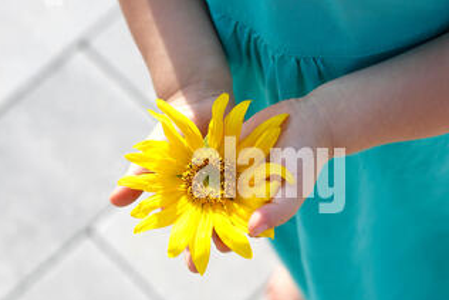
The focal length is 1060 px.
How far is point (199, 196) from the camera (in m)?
0.589
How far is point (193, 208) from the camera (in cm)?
59.0
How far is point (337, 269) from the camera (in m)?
0.690
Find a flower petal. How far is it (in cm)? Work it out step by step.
Position in the image: (202, 240)
Opposite edges: (198, 272), (206, 206)
Span in the image = √((206 − 198)² + (272 − 206)²) = 66 px
True span ≈ 3.6 cm
Depth = focal length × true span ÷ span in the image = 1060 × 3.6 ÷ 66 = 57.8 cm
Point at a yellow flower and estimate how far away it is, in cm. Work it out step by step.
Position in the image: (206, 179)
Opposite edges: (139, 232), (283, 114)
Span in the image = √((283 − 139)² + (232 − 114)²) = 186 px
True span ≈ 10.3 cm
Depth = focal length × true span ÷ span in the image = 1060 × 10.3 ÷ 186 = 58.7 cm
